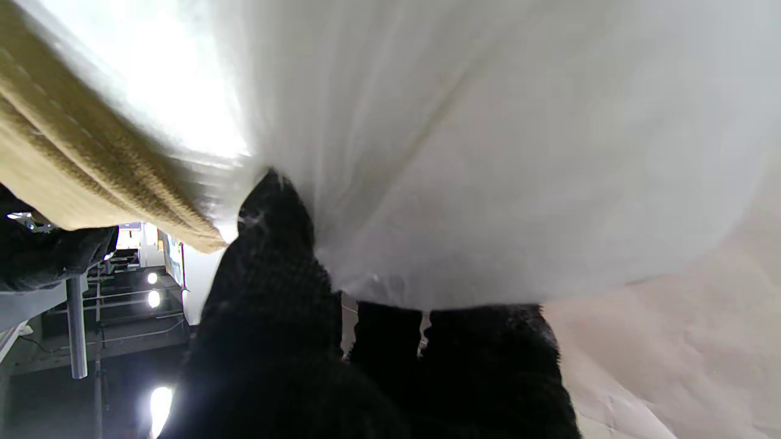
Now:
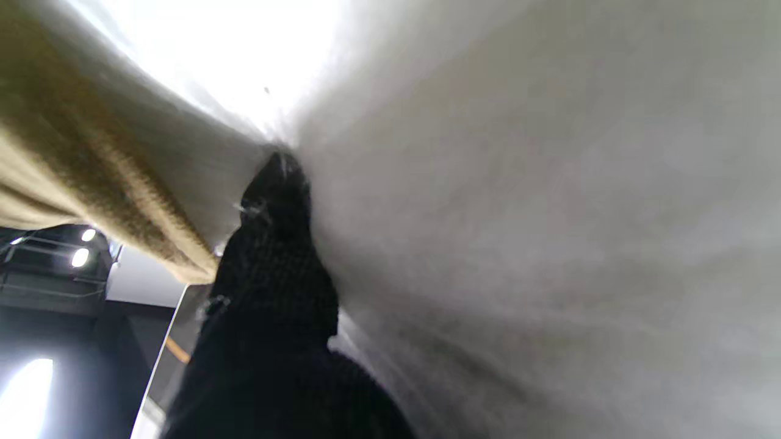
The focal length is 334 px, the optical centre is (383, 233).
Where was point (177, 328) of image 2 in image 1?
hidden
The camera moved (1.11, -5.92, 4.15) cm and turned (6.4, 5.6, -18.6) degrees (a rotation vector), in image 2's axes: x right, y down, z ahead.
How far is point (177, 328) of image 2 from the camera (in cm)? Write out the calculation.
Match in image 1: hidden, so can't triangulate
Estimated depth ≈ 92.9 cm
